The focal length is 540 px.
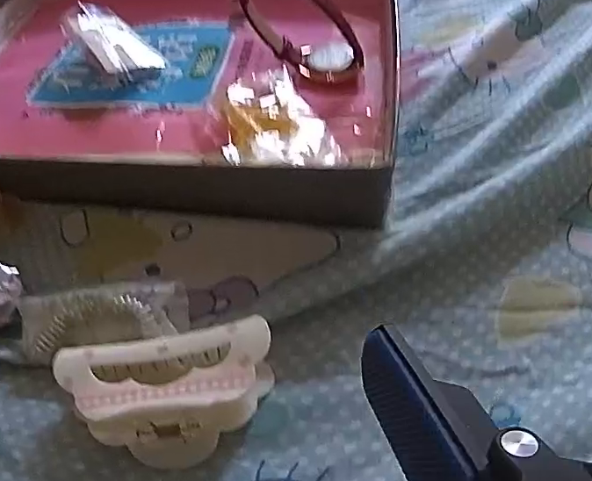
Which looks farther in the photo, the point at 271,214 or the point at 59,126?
the point at 59,126

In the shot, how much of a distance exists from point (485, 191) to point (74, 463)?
192 mm

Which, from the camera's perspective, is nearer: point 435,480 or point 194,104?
point 435,480

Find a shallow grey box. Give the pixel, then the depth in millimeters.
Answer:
[149,189], 222 millimeters

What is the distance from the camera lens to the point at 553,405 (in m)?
0.171

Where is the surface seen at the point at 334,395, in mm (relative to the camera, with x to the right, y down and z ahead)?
(15, 55, 186)

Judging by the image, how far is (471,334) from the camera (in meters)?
0.196

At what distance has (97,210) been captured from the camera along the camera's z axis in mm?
237

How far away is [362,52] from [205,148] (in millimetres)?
102

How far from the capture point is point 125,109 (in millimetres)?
285

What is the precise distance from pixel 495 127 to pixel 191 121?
0.157 meters

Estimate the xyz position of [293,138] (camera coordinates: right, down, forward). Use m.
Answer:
(0.000, -0.046, 0.240)

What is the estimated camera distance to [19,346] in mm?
198

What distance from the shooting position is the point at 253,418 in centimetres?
18.2

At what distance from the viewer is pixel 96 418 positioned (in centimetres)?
15.9

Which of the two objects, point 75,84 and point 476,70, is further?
point 75,84

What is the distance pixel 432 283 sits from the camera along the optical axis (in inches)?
8.26

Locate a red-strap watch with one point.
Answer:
(299, 26)

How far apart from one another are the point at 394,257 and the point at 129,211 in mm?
118
